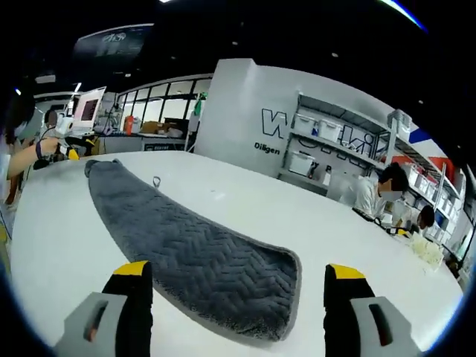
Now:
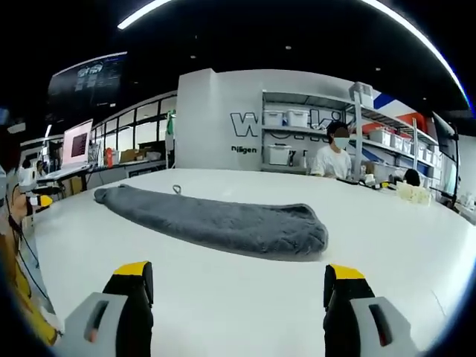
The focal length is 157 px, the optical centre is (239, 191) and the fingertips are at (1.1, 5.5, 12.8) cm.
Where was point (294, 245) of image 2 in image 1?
[244, 319]
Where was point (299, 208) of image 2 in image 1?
[283, 255]
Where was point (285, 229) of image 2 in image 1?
[244, 288]
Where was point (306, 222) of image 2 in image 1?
[282, 283]
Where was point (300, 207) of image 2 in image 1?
[284, 254]
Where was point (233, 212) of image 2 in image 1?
[195, 235]
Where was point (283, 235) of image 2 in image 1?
[237, 297]
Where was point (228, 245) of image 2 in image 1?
[156, 284]
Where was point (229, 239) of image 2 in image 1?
[160, 277]
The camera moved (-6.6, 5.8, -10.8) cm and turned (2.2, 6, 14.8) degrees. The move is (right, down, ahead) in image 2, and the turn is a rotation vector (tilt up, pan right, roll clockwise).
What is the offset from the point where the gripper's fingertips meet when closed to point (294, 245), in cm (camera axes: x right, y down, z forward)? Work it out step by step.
In image 1: (244, 319)
Lens distortion: too large to triangulate
Estimated depth ≈ 22.6 cm
Right of the camera ≈ 8.7 cm
Down from the camera ≈ 8.6 cm
From the fingertips = (right, down, depth) - fingertips = (8.7, 8.6, 22.6) - (1.1, 5.5, 12.8) = (7.6, 3.1, 9.8) cm
Would the fingertips close on that exact spot? no
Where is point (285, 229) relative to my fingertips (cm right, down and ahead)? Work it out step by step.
In image 1: (244, 288)
Lens distortion: too large to triangulate
Estimated depth ≈ 27.7 cm
Right of the camera ≈ 8.6 cm
Down from the camera ≈ 7.2 cm
From the fingertips = (right, down, depth) - fingertips = (8.6, 7.2, 27.7) - (1.1, 5.5, 12.8) = (7.5, 1.7, 14.9) cm
Would the fingertips close on that exact spot? no
